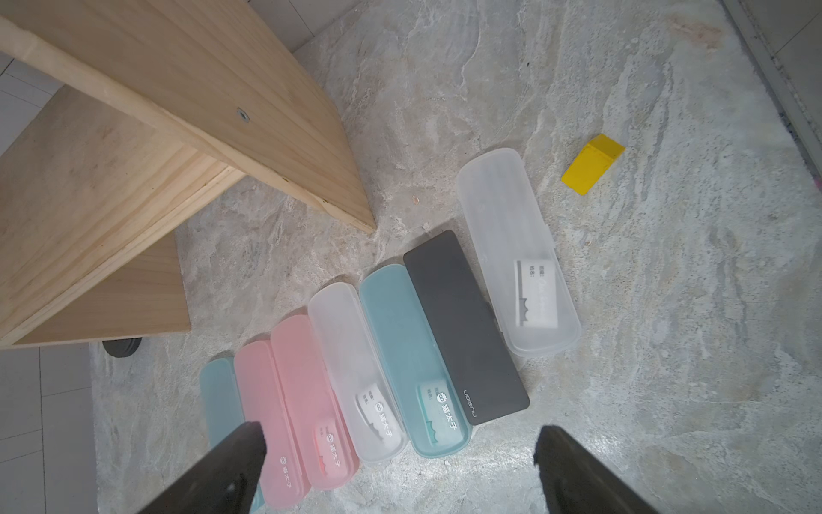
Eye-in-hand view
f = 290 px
**Question:** If the gripper's shell got scuffed by the yellow block near 600,152, which side, left or right in the camera's view, would the scuff least likely be on?
**Answer:** left

**Question:** Sweeping left in the camera image, does the gripper travel away from or toward the yellow block near 600,152?
**Answer:** away from

